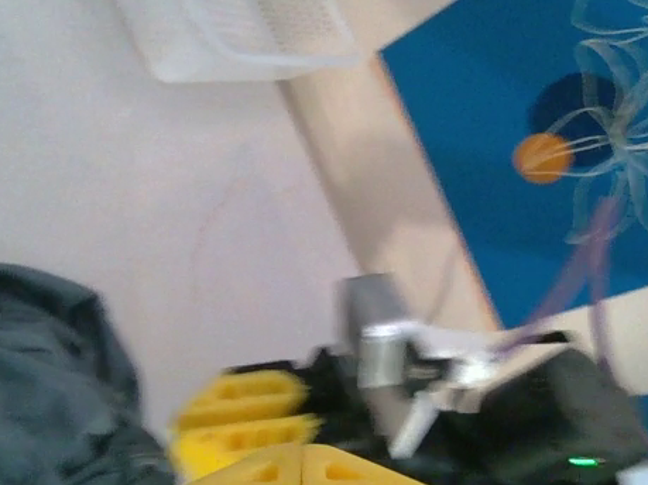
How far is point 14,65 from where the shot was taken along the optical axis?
1.411 ft

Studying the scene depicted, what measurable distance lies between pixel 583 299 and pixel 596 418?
18.83 inches

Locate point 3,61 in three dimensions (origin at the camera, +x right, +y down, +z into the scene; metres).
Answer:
(-0.250, -0.142, 0.423)

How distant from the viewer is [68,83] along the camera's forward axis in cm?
46.8

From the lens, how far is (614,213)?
66.8 cm

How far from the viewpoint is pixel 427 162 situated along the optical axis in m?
0.764

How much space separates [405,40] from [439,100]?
9.4cm

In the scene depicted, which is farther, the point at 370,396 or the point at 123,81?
the point at 123,81

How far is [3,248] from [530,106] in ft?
1.963

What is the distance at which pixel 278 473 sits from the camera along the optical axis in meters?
0.079

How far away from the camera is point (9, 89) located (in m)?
0.416

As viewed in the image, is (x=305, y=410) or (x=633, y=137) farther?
(x=633, y=137)

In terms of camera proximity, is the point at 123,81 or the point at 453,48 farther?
the point at 453,48

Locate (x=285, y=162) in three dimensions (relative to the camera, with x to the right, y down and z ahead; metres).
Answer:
(-0.049, -0.101, 0.713)

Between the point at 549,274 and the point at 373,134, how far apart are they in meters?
0.299

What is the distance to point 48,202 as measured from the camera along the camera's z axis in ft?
1.331

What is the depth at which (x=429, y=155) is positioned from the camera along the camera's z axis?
2.495 ft
